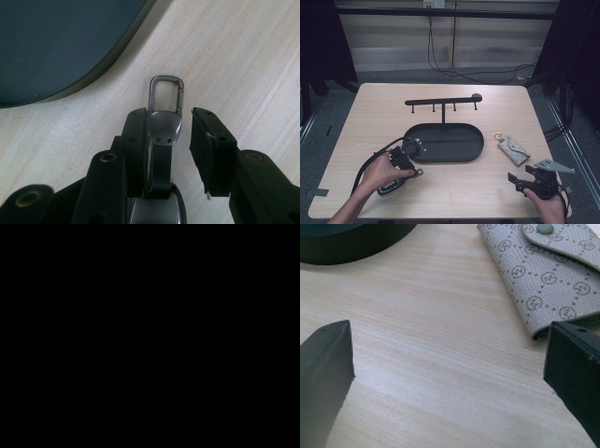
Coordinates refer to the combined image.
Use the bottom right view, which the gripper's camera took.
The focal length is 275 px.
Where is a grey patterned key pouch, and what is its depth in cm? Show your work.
Position in the image: (561, 263)
Edges: (513, 301), (591, 232)
Size in the image = sqrt((591 - 513)^2 + (301 - 232)^2) = 104 px
True size: about 6.6 cm
Distance = focal length * true size / size in the image = 275 * 6.6 / 104 = 17.5 cm
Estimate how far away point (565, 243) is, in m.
0.162
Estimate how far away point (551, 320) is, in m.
0.145
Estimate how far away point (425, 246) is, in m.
0.221
